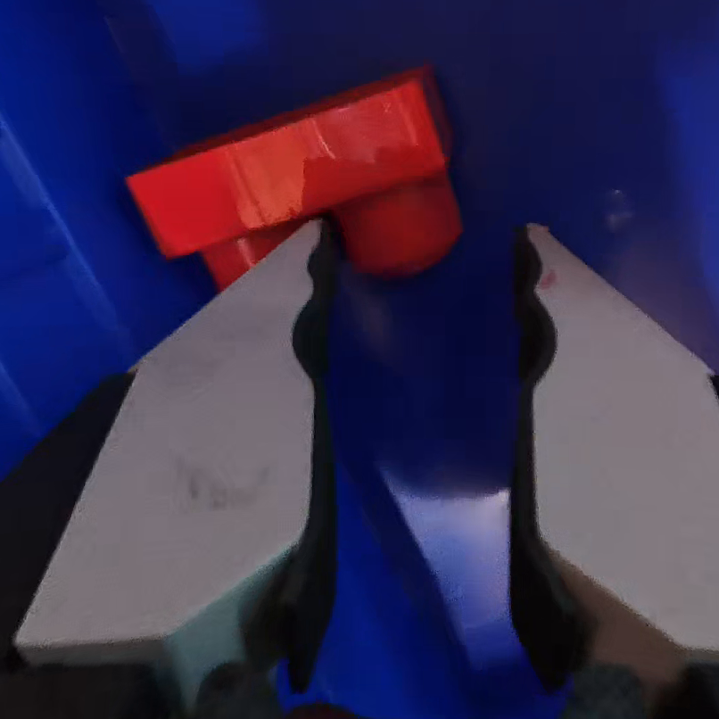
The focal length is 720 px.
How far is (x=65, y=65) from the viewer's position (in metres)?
0.15

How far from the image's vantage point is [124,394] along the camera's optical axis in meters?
0.09

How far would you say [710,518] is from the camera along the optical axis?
0.240ft

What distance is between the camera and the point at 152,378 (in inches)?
3.80

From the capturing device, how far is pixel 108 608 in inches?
2.79

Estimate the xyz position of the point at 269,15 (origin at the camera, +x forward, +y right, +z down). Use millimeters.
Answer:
(162, -20, -80)

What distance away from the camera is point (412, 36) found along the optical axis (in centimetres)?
15.7

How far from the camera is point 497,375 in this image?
18.3cm

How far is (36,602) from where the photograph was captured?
72 mm

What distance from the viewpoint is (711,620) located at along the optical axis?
0.213 ft
